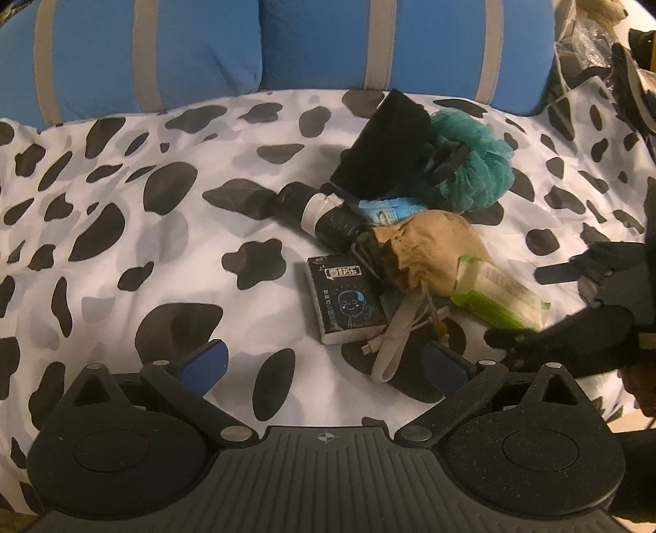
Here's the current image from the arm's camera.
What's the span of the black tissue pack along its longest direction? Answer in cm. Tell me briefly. Approximately 7 cm.
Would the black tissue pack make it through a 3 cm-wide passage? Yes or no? No.
